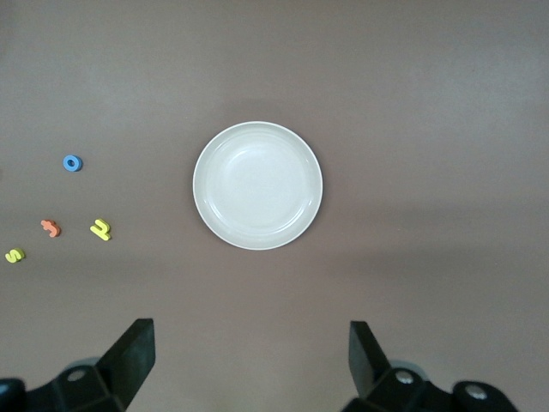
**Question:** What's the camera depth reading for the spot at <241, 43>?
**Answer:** 0.490 m

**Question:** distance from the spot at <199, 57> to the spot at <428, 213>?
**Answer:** 0.435 m

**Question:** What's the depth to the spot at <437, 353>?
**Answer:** 0.591 m

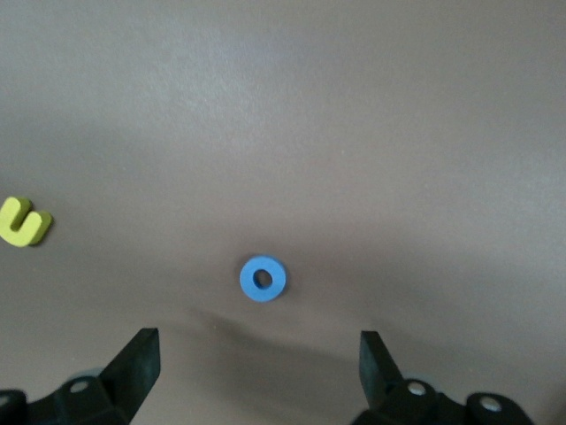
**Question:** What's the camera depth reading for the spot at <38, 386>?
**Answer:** 0.209 m

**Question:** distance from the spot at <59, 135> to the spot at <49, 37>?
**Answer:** 0.053 m

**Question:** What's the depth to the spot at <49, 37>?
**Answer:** 0.188 m

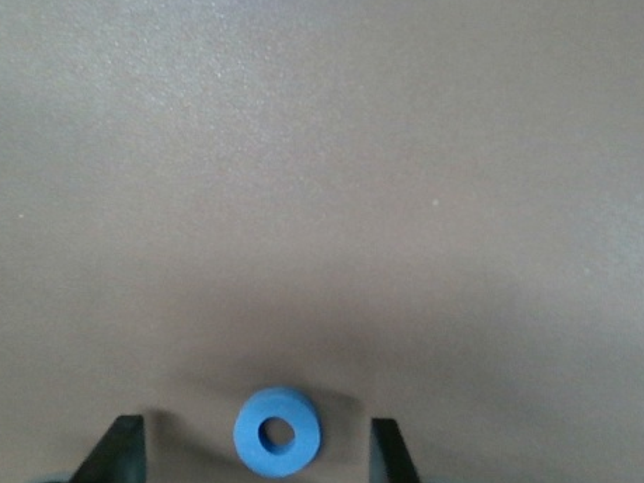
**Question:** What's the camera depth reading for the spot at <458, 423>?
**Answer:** 0.165 m

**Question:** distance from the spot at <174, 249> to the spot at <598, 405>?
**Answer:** 0.135 m

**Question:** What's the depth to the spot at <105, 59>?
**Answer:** 0.156 m

